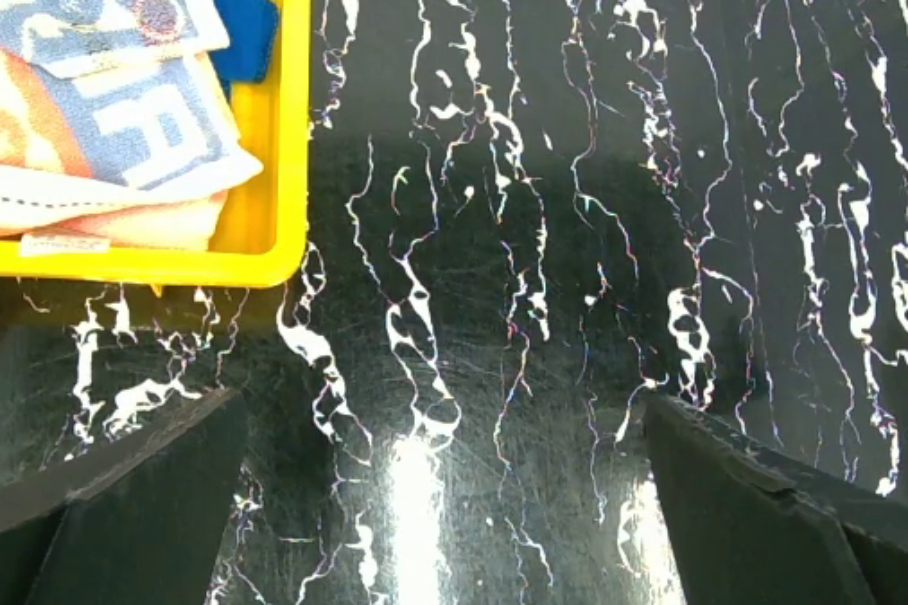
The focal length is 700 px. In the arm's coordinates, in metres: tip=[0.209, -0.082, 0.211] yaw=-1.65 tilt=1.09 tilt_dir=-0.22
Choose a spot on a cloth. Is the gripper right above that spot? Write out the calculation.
Cloth: pixel (47, 17)
Where the gripper would land: (341, 441)
Error right in the image ~ -0.128 m
Error up in the image ~ 0.156 m
Image right, in the arm's axes = (cos(yaw), sin(yaw)) = (cos(-1.65), sin(-1.65)) = (-0.079, -0.997)
Image up, in the arm's axes = (-sin(yaw), cos(yaw)) = (0.997, -0.079)
Move = error right * image right + error up * image up = -0.128 * (-0.079, -0.997) + 0.156 * (0.997, -0.079) = (0.166, 0.115) m
Target = tip + move = (0.209, -0.082) + (0.166, 0.115) = (0.375, 0.033) m
Length of the move = sqrt(0.166**2 + 0.115**2) = 0.202 m
Lined up (within 0.02 m)? 0.202 >= 0.02, so no
